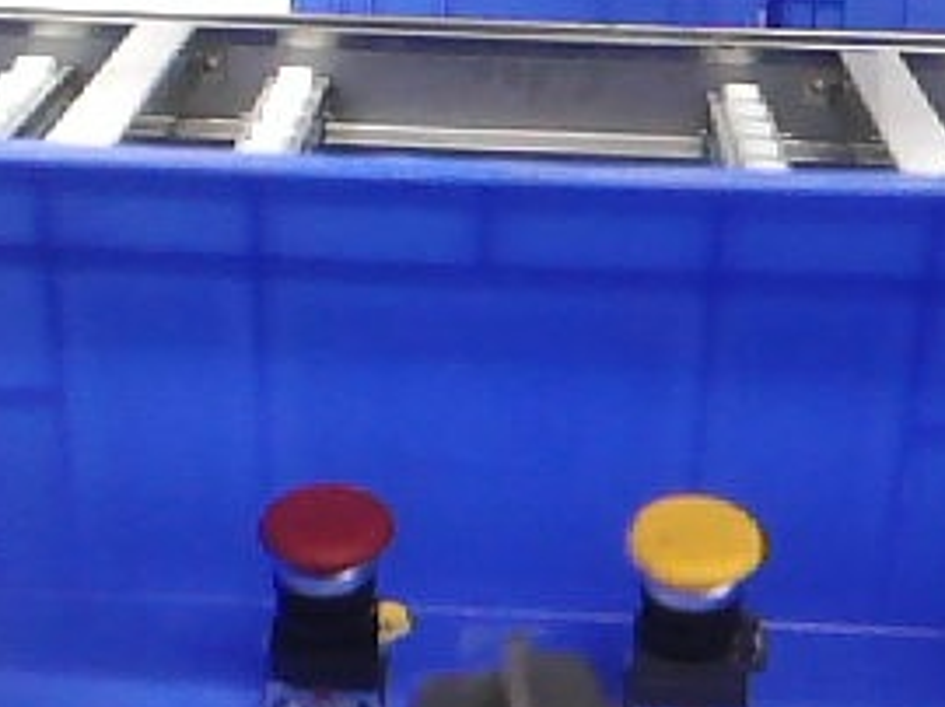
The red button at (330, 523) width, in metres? 0.038 m.
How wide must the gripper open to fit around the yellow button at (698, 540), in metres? 0.038 m.
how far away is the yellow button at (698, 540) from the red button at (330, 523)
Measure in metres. 0.104 m.
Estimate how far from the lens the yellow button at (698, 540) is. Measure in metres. 0.483 m.
